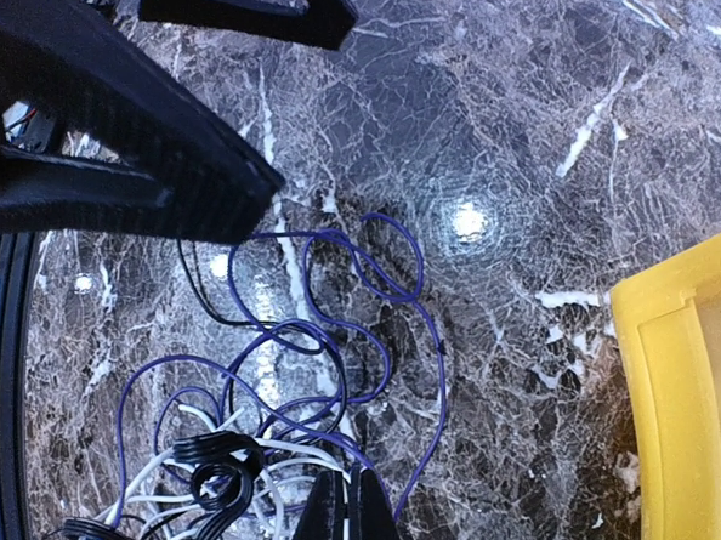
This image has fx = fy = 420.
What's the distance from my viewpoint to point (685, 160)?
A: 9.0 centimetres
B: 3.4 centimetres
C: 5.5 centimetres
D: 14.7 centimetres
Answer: D
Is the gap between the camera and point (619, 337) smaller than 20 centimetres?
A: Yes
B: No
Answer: A
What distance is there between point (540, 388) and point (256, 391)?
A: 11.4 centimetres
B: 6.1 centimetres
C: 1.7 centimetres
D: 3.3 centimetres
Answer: A
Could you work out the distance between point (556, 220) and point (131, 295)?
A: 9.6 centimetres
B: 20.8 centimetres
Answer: B
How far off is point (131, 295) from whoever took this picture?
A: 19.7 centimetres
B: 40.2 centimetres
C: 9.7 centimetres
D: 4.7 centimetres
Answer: A
